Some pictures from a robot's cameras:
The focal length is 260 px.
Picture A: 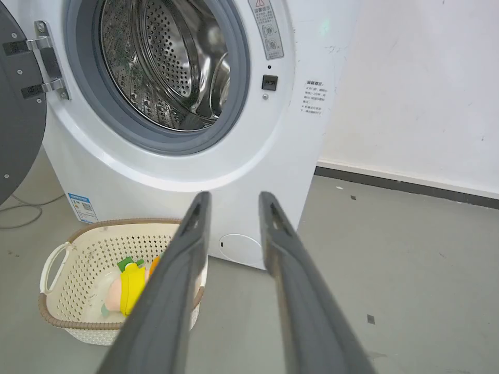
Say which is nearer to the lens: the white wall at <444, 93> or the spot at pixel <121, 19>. The spot at pixel <121, 19>
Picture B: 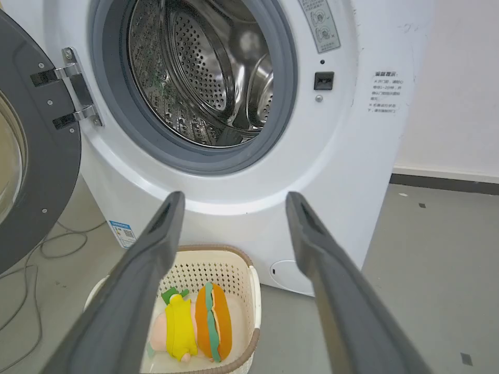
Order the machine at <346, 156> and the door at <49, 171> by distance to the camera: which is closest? The machine
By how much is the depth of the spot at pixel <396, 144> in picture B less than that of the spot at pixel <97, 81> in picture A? 161 mm
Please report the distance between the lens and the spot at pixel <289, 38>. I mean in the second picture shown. 309 mm
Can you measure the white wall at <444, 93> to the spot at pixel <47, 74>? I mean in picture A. 1036 mm
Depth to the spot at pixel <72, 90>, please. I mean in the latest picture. 426 mm
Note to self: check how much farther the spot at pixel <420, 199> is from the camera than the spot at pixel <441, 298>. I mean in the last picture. 271 mm
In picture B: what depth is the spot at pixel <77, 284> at 673 mm
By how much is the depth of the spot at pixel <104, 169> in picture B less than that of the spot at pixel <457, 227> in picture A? 357 mm
